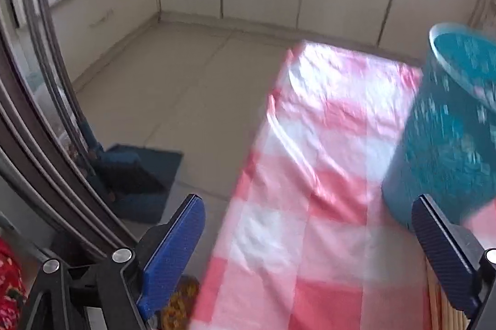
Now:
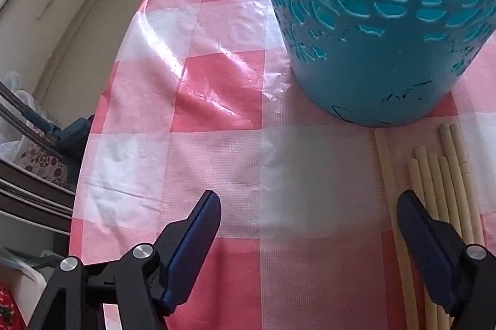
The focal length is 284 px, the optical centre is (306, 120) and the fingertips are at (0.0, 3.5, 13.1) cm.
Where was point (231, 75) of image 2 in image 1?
[347, 189]
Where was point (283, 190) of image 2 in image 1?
[377, 261]
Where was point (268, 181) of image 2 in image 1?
[369, 255]
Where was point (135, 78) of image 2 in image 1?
[277, 170]
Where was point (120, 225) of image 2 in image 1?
[267, 269]
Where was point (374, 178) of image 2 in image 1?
[422, 263]
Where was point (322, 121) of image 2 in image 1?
[398, 227]
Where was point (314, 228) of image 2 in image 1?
[392, 283]
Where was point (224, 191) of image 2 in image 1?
[343, 257]
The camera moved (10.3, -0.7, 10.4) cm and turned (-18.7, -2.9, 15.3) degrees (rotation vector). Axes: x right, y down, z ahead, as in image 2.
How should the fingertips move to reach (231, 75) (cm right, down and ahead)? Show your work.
Same point in image 1: (347, 189)
Lens distortion: small
Corrected for the turn = (347, 189) rotated by (18.7, 2.9, -15.3) degrees = (365, 81)
Shift in x = 365 - 231 = 134 px
Pixels from centre = 365 - 306 = 59 px
Depth = (focal length * move right - pixels from centre * move ahead) / shift = (284 * 10.3 - 59 * 10.4) / 134 = (2925.2 - 613.6) / 134 = 2311.6 / 134 = 17.3 cm
Right of the camera = (x - centre x) * depth / focal length = (231 - 306) * 17.3 / 284 = -4.6 cm
Down from the camera = (y - centre y) * depth / focal length = (75 - 120) * 17.3 / 284 = -2.7 cm
Offset = (right, down, depth) - fingertips = (-4.6, -2.7, 17.3) - (0.0, 3.5, 13.1) = (-4.6, -6.2, 4.2) cm
Would closing now pinch that exact spot? no
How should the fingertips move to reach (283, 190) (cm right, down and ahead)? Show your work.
Same point in image 1: (377, 261)
Lens distortion: too large to triangulate
Estimated depth ~ 13.1 cm
Right of the camera = (x - centre x) * depth / focal length = (283 - 306) * 13.1 / 284 = -1.1 cm
Down from the camera = (y - centre y) * depth / focal length = (190 - 120) * 13.1 / 284 = 3.2 cm
Offset = (right, down, depth) - fingertips = (-1.1, 3.2, 13.1) - (0.0, 3.5, 13.1) = (-1.1, -0.3, 0.0) cm
Would closing now pinch that exact spot? yes
